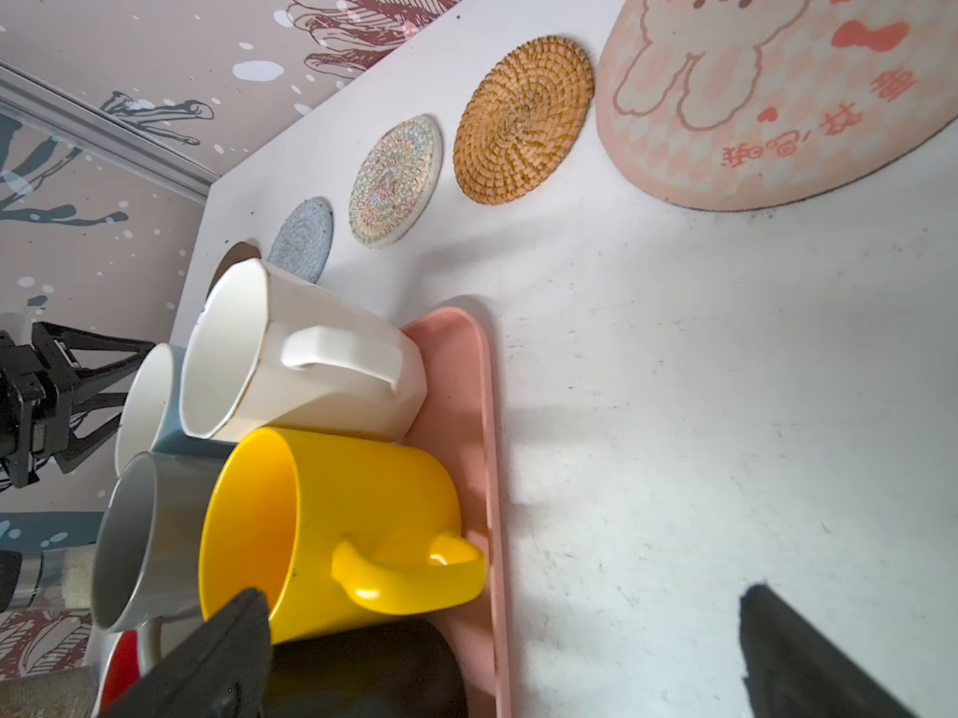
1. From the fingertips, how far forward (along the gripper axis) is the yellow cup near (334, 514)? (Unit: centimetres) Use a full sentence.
The along-axis distance from the fingertips to the yellow cup near (334, 514) works out to 7.6cm.
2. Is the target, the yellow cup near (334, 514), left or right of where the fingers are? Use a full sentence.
Relative to the end effector, the yellow cup near (334, 514) falls on the left.
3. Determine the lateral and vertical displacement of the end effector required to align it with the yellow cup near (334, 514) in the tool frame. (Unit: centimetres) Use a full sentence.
It's 6.5cm to the left and 5.3cm down in the gripper's frame.
